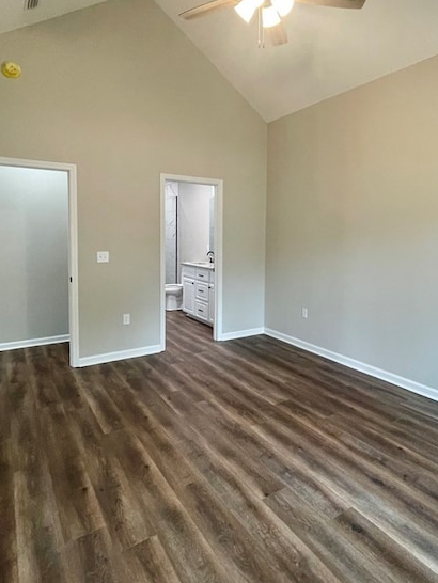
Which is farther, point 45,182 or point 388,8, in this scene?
point 45,182

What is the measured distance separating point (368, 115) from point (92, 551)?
12.9 feet

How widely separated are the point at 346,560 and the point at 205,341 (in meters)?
3.43

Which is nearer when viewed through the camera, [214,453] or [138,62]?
[214,453]

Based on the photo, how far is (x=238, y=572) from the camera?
1715 millimetres

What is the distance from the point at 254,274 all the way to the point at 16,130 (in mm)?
3162

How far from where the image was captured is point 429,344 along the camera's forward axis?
318 centimetres

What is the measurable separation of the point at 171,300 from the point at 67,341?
216cm

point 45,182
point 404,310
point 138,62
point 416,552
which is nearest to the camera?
point 416,552

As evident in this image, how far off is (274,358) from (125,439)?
2050mm

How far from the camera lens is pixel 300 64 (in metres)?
3.68

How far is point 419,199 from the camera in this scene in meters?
3.11

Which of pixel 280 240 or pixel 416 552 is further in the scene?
pixel 280 240

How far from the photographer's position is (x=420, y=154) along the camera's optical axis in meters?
3.04

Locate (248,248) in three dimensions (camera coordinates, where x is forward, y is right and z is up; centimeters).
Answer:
(508, 43, 62)

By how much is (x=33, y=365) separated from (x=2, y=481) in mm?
2022

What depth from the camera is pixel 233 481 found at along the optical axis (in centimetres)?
230

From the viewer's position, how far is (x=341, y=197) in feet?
12.9

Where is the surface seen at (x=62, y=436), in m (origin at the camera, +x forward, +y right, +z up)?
(2.89, -1.08, -0.99)

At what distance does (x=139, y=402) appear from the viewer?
3371mm

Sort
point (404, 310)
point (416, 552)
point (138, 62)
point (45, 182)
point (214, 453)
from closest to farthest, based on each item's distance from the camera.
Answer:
point (416, 552) → point (214, 453) → point (404, 310) → point (138, 62) → point (45, 182)

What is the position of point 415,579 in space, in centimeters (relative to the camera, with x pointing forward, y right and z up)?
(162, 84, -121)

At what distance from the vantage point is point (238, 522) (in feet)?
6.51
